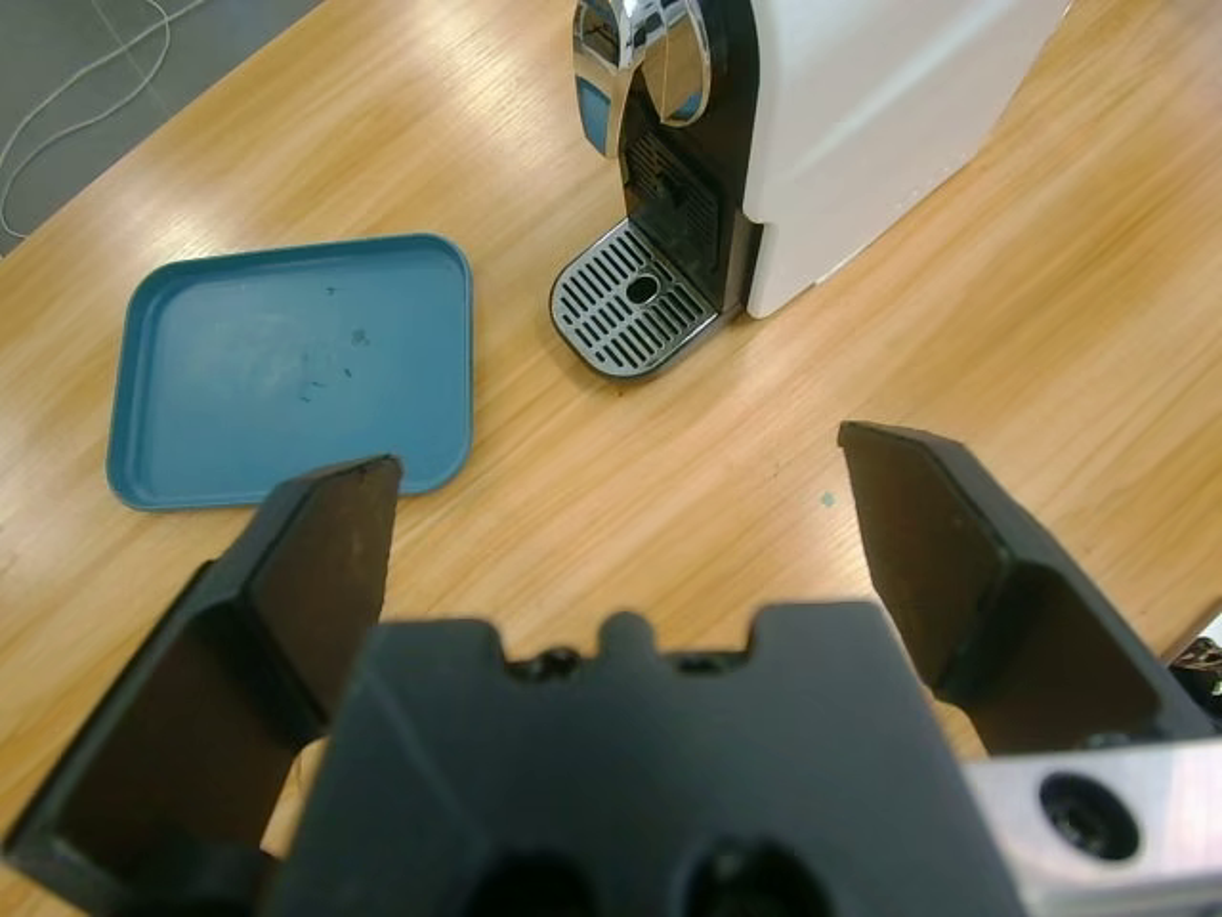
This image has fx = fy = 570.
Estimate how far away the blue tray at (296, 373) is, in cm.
38.7
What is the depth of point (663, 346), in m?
0.32
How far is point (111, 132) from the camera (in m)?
1.39
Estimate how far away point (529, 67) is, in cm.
39.0
